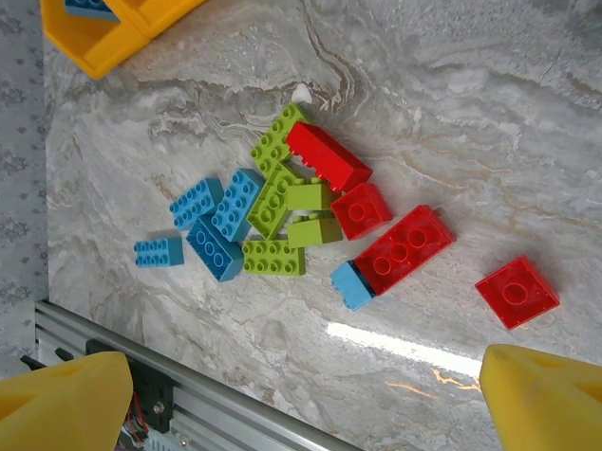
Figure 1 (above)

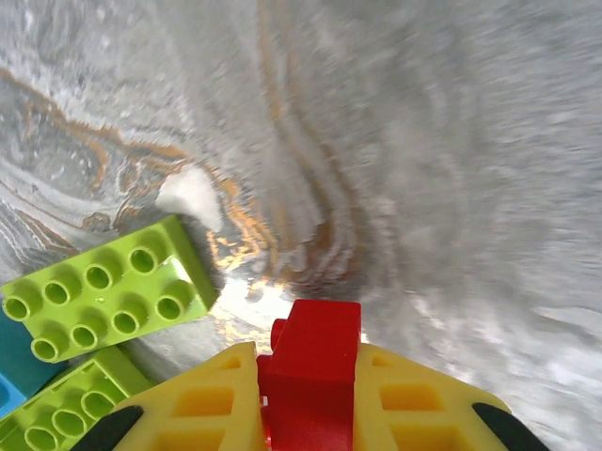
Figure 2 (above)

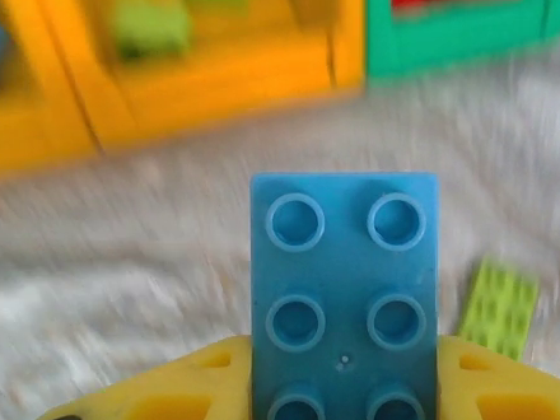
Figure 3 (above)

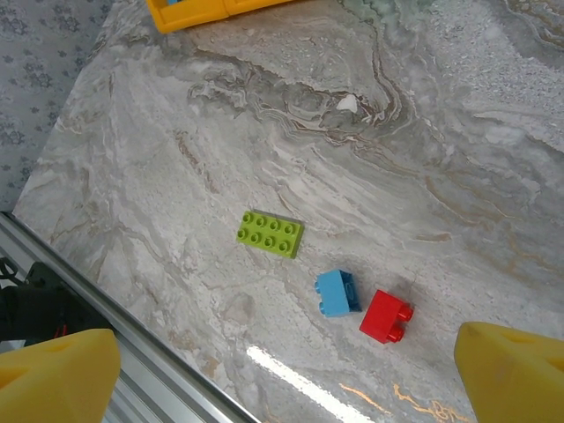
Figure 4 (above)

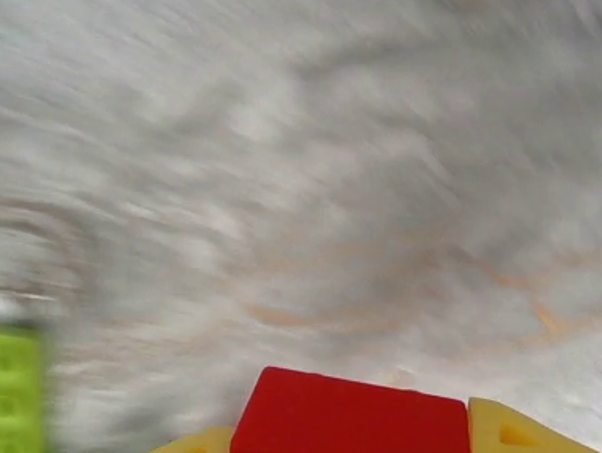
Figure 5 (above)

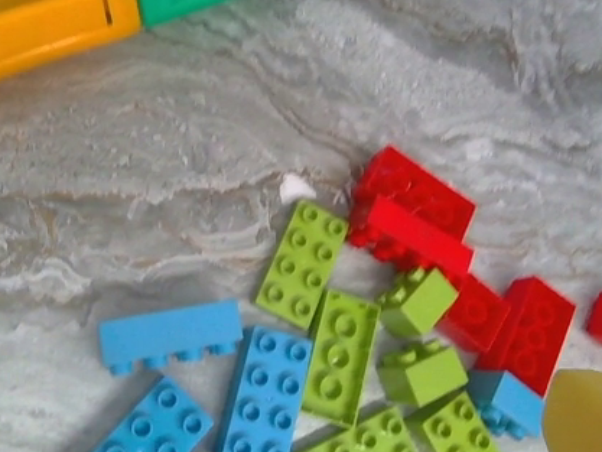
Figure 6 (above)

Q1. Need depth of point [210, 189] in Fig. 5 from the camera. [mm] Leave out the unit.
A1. 194

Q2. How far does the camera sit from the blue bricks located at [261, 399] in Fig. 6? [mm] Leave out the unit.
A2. 274

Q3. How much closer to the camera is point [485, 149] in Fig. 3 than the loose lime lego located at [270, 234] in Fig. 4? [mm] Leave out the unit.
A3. 56

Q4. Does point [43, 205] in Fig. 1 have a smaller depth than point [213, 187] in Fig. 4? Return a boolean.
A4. false

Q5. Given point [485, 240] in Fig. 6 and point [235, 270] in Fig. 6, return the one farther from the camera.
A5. point [485, 240] in Fig. 6

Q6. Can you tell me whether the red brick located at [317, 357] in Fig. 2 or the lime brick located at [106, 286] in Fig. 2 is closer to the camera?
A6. red brick

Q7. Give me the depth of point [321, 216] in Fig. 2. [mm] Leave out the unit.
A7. 108

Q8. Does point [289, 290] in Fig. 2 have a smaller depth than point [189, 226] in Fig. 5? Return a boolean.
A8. true

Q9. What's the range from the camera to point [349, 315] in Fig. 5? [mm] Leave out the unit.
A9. 182

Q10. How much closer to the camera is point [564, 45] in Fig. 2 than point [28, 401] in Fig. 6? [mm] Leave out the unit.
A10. 167

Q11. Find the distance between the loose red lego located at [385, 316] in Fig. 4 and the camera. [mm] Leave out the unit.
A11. 233

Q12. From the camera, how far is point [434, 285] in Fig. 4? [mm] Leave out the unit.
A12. 252

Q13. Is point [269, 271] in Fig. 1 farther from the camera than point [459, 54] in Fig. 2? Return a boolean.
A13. true

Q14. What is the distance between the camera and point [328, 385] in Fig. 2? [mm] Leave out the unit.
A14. 73

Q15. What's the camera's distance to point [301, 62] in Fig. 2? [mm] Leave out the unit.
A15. 96

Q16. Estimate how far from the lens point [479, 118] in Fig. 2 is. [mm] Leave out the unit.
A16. 95

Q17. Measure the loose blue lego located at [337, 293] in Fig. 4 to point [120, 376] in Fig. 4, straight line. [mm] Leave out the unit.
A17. 281

